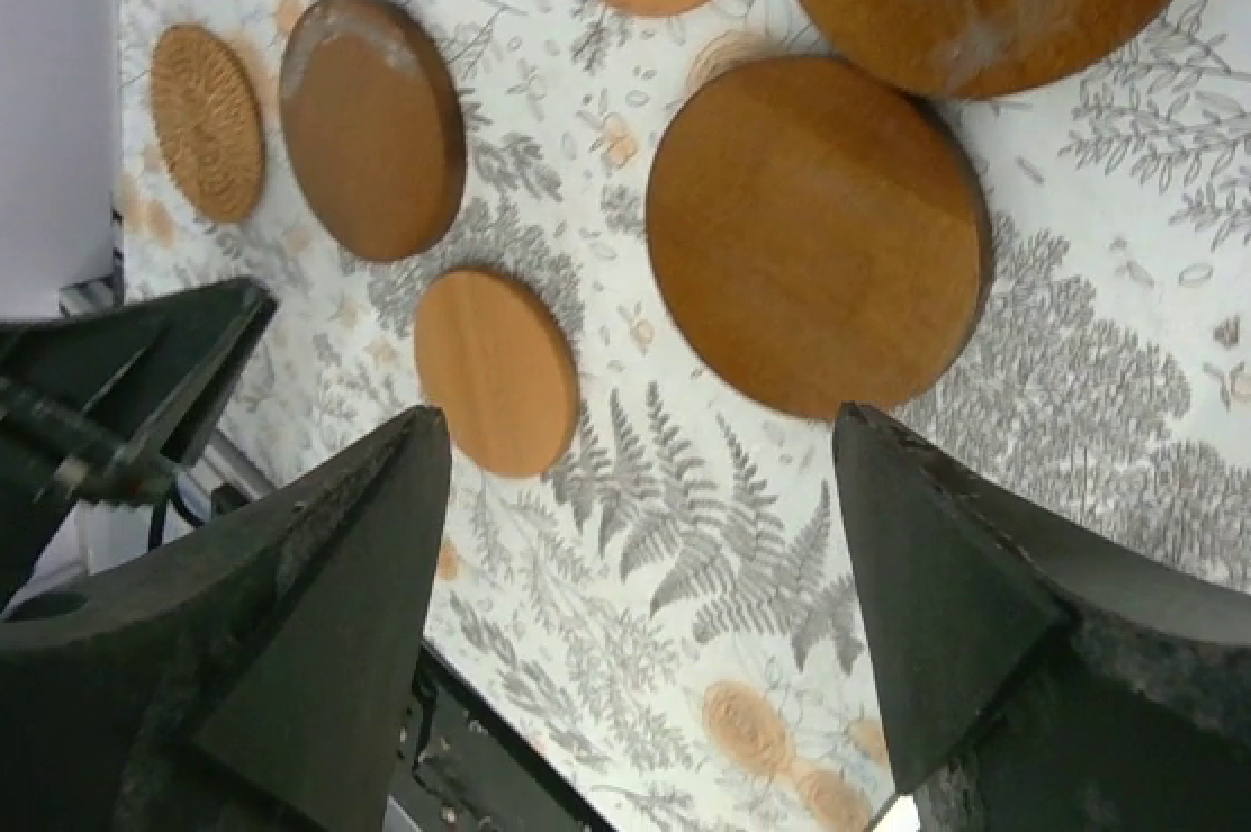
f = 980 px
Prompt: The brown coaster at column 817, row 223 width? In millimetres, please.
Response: I'd put it at 108 mm.

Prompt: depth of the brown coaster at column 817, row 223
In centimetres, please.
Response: Close to 27.7 cm.

